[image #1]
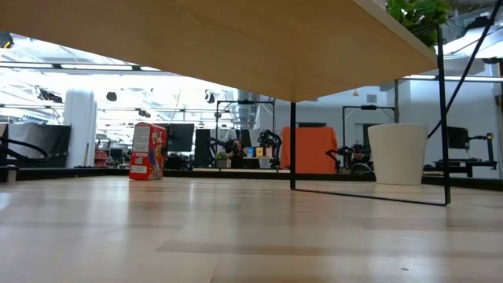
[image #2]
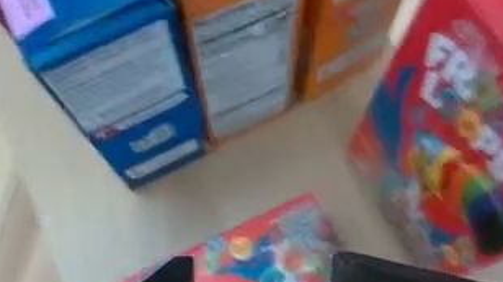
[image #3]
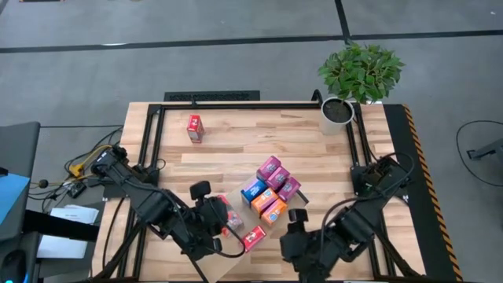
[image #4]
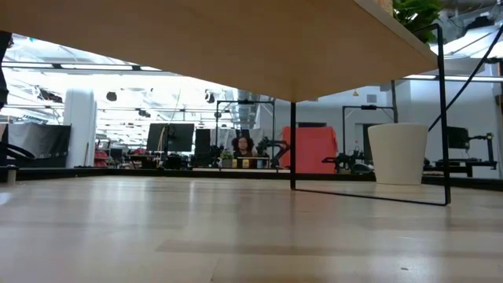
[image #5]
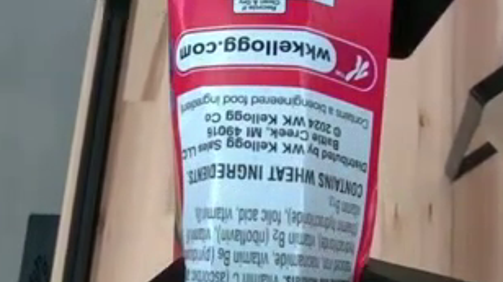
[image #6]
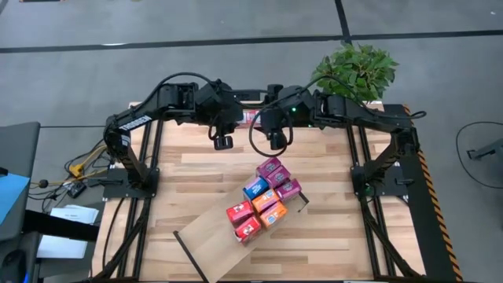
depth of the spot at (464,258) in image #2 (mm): 198
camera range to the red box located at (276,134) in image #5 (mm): 84
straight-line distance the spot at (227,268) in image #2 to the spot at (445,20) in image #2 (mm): 119
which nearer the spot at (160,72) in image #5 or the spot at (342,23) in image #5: spot at (342,23) in image #5
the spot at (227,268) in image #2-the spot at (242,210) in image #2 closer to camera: spot at (227,268) in image #2
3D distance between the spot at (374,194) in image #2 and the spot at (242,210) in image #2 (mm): 60
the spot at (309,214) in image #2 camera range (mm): 226
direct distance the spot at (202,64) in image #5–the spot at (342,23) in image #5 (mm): 25
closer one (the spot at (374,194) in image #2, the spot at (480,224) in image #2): spot at (480,224) in image #2
